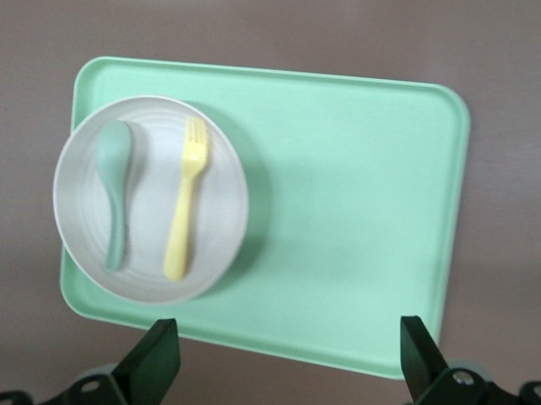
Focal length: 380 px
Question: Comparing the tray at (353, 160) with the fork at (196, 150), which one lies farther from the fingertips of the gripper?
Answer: fork

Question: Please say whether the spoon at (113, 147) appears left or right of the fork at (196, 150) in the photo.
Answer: left

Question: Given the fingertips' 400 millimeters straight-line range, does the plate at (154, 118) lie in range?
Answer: Yes.

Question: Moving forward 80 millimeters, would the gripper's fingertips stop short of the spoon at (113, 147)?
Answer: Yes.

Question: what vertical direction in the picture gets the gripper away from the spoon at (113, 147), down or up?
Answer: down

